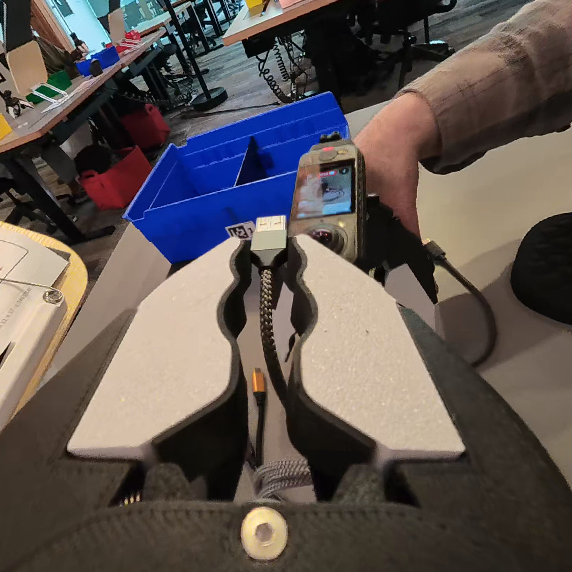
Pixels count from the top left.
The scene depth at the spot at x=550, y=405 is 1 foot.
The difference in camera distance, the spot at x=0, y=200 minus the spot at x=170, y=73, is -2 feet.
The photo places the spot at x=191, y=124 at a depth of 11 feet.
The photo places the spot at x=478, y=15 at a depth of 10 feet.
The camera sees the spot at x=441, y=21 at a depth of 10 feet.
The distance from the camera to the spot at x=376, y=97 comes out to 8 feet.
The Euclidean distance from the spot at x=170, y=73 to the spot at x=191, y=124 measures 4 feet.
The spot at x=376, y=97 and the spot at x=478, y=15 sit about 4 feet from each other.
